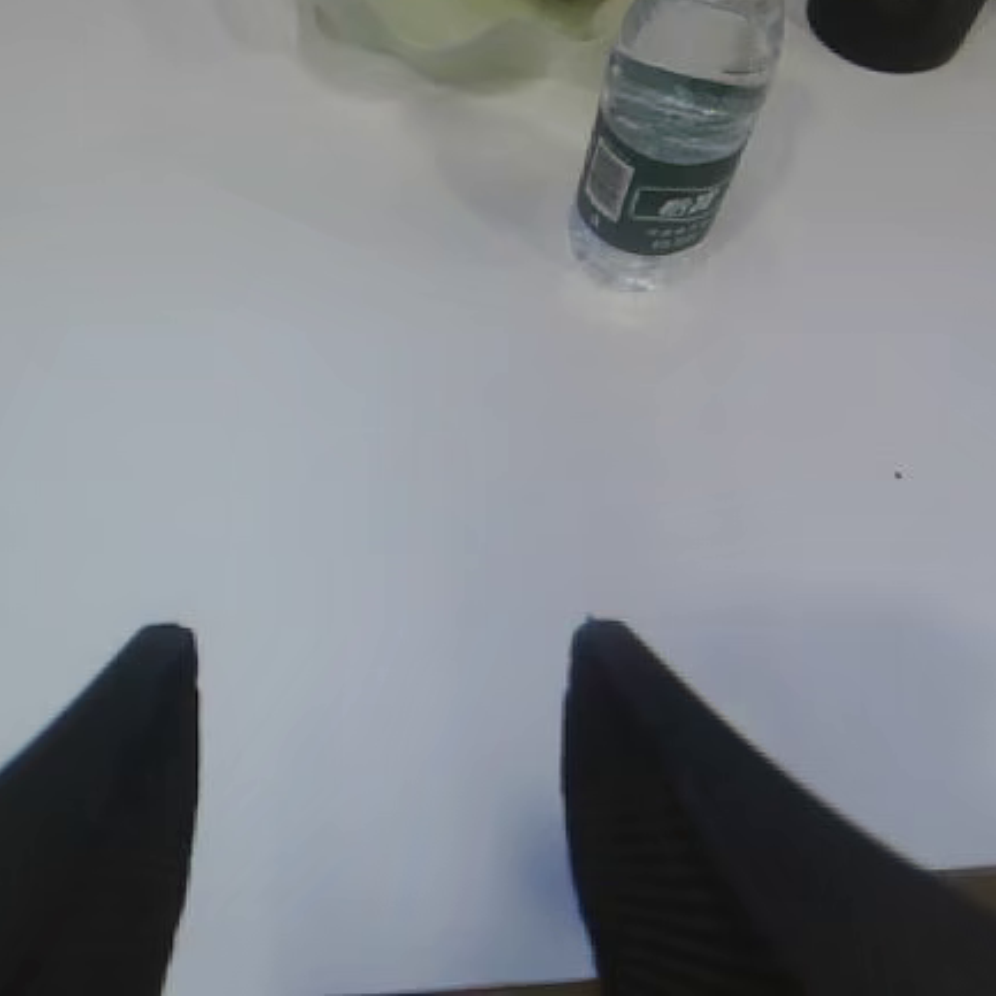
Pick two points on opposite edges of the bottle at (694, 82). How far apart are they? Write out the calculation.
Physical size ≈ 6.0 cm
Edge pixels: (609, 52), (763, 108)
Apparent size = √((763 - 609)² + (108 - 52)²) = 164 px
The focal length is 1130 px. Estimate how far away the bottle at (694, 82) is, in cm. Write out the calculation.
Distance = focal length × physical size / apparent size = 1130 × 6.0 / 164 = 41.3 cm
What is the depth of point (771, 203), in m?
0.529
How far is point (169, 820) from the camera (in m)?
0.105
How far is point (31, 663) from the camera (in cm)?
41.2
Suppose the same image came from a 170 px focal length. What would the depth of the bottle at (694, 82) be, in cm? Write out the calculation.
Distance = focal length × physical size / apparent size = 170 × 6.0 / 164 = 6.2 cm
